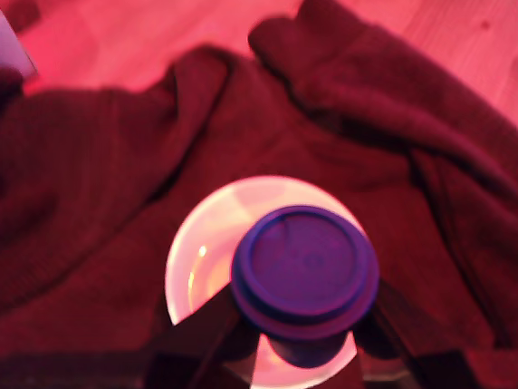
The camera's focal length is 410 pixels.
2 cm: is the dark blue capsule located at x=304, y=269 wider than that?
Yes.
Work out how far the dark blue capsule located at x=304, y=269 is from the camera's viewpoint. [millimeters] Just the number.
89
